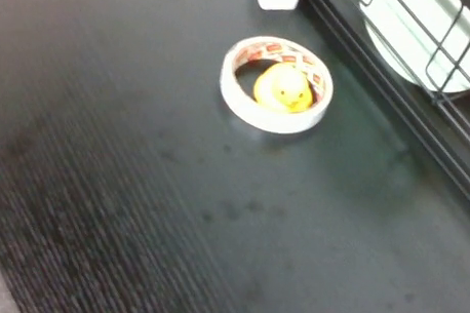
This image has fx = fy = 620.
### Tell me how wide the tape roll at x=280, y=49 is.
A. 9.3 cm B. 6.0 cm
A

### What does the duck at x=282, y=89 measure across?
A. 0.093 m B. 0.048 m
B

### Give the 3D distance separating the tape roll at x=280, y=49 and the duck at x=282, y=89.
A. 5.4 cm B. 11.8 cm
A

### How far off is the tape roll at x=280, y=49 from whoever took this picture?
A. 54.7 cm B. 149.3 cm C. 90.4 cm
A

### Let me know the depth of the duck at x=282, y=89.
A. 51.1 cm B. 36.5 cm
A

